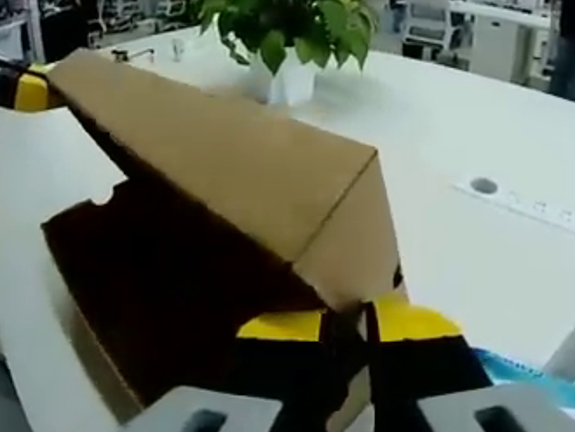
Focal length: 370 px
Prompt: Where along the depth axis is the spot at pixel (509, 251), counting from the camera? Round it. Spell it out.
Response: thirty-six centimetres

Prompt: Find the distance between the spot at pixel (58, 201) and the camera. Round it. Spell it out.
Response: forty-nine centimetres

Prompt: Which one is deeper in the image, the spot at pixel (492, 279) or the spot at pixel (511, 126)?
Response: the spot at pixel (511, 126)

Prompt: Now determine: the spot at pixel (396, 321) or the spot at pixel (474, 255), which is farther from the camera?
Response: the spot at pixel (474, 255)

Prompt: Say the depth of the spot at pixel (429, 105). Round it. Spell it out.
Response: seventy-two centimetres

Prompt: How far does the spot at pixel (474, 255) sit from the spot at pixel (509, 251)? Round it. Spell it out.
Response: five centimetres

